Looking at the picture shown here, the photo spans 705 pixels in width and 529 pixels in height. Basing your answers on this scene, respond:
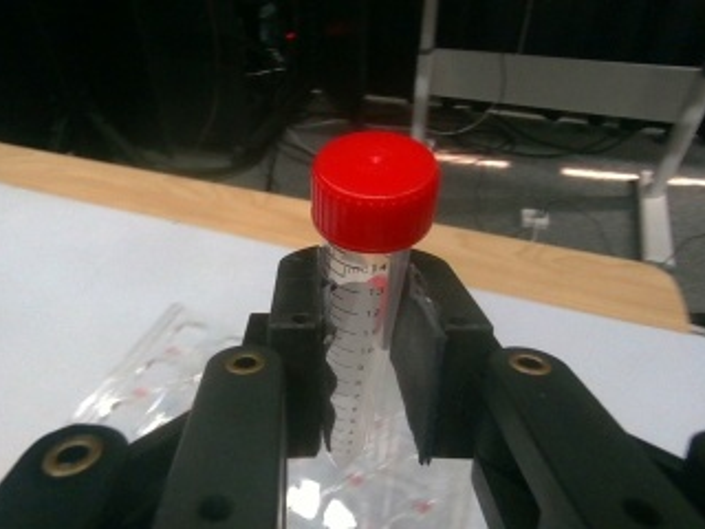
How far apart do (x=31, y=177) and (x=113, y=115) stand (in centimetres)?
111.8

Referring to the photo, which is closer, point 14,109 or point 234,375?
point 234,375

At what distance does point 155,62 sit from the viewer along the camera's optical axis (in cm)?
137.9

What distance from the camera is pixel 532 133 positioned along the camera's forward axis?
6.332ft

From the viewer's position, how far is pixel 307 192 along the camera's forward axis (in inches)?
64.24

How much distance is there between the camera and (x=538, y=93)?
1.520 metres

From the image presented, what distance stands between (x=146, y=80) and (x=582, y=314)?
145.2 cm

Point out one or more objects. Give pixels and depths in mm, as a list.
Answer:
- held tube (364, 320): 84 mm

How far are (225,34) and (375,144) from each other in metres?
1.541

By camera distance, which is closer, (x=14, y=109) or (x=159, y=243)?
(x=159, y=243)

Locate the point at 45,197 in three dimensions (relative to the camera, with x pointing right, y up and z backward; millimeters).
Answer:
(-301, 66, -443)

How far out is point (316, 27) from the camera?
6.391 ft

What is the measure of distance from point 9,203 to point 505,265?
18.11 inches

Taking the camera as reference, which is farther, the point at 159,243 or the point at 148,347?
the point at 159,243

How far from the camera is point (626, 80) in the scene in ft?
4.642

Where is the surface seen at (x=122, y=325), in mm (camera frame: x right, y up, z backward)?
(-160, -42, -320)

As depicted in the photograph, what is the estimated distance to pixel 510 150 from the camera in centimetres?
182.4

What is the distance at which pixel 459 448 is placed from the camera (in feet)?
0.268
